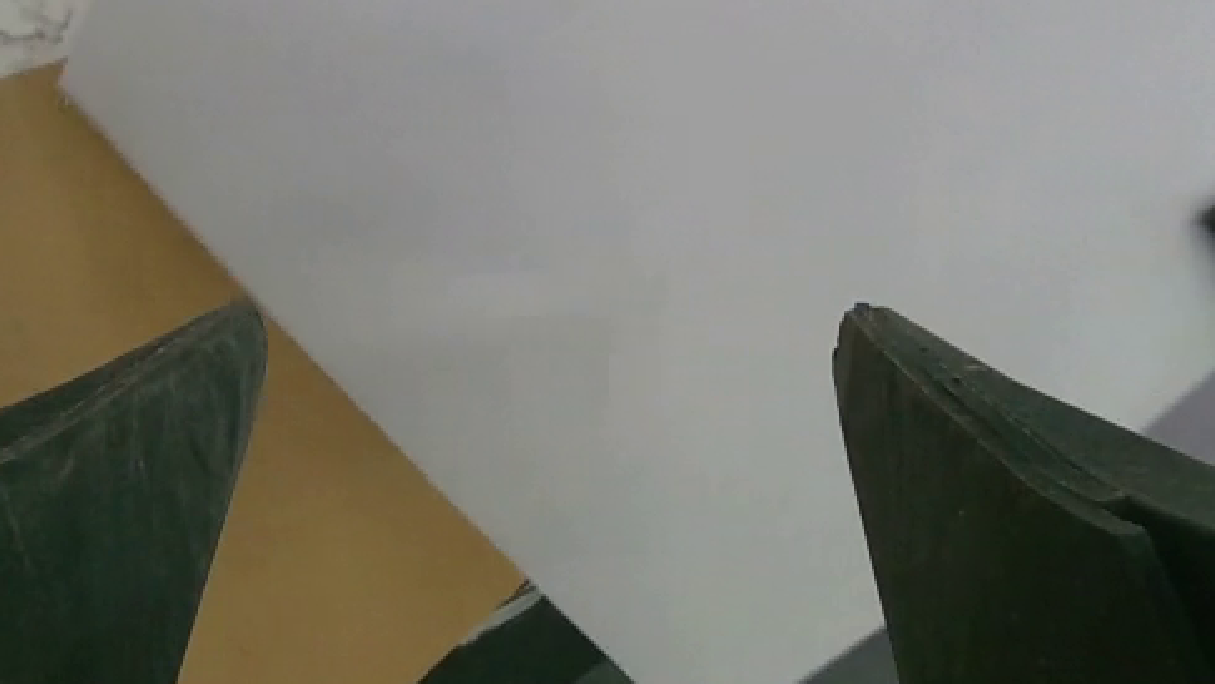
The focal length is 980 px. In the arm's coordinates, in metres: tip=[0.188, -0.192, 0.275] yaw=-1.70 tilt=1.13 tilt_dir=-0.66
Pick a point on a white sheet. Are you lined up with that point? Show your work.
White sheet: pixel (740, 93)
Spot straight below the gripper: (13, 275)
Offset right in the picture ≈ 0.098 m
Offset up in the picture ≈ 0.049 m
Picture right, in the arm's axes = (cos(yaw), sin(yaw)) = (cos(-1.70), sin(-1.70)) = (-0.129, -0.992)
Picture up, in the arm's axes = (-sin(yaw), cos(yaw)) = (0.992, -0.129)
Move = offset right × picture right + offset up × picture up = 0.098 × (-0.129, -0.992) + 0.049 × (0.992, -0.129) = (0.036, -0.104) m
Target = tip + move = (0.188, -0.192) + (0.036, -0.104) = (0.224, -0.296) m
Distance to move = √(0.036² + (-0.104)²) = 0.110 m
Lined up (within 0.02 m)? 0.110 ≥ 0.02, so no
